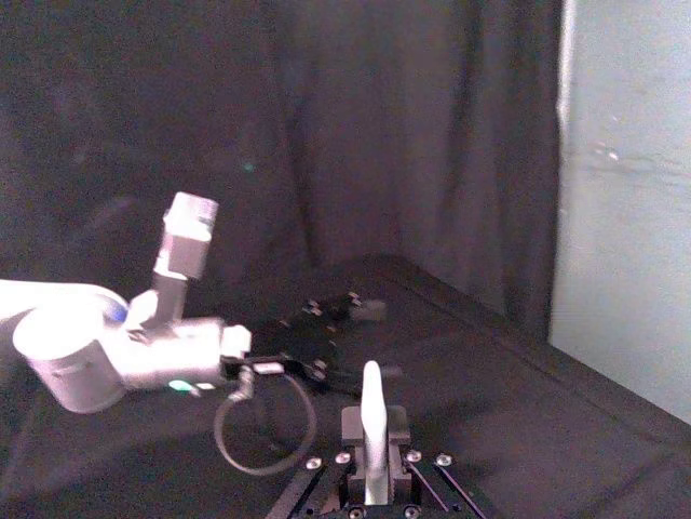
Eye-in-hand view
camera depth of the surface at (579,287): 83 centimeters
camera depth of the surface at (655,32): 61 centimeters
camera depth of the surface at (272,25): 69 centimeters
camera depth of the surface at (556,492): 35 centimeters
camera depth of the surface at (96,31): 63 centimeters
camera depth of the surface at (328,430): 44 centimeters
